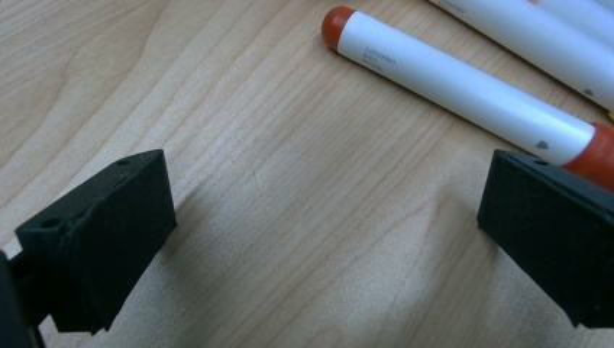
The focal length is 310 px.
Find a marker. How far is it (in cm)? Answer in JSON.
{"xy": [572, 142], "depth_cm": 8.9}
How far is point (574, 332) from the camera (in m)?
0.084
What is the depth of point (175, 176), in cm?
9.9
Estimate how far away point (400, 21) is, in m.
0.124
